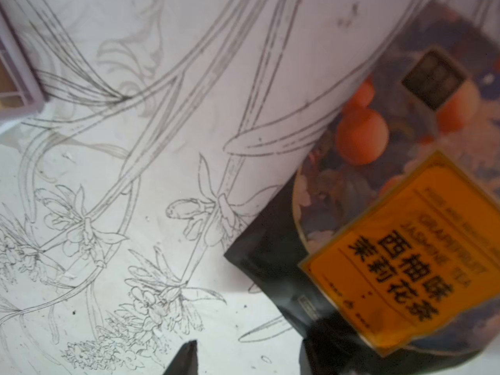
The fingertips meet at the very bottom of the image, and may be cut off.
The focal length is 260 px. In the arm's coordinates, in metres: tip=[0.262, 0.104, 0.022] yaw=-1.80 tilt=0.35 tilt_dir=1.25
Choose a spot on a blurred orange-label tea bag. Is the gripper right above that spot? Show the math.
Blurred orange-label tea bag: pixel (428, 242)
Spot straight below the gripper: (264, 322)
Gap right in the image ≈ 0.044 m
Gap up in the image ≈ 0.051 m
Image right, in the arm's axes = (cos(yaw), sin(yaw)) = (cos(-1.80), sin(-1.80)) = (-0.227, -0.974)
Image up, in the arm's axes = (-sin(yaw), cos(yaw)) = (0.974, -0.227)
Move = gap right × image right + gap up × image up = 0.044 × (-0.227, -0.974) + 0.051 × (0.974, -0.227) = (0.040, -0.054) m
Target = tip + move = (0.262, 0.104) + (0.040, -0.054) = (0.302, 0.050) m
Distance to move = √(0.040² + (-0.054)²) = 0.067 m
Lined up (within 0.02 m)? 0.067 ≥ 0.02, so no
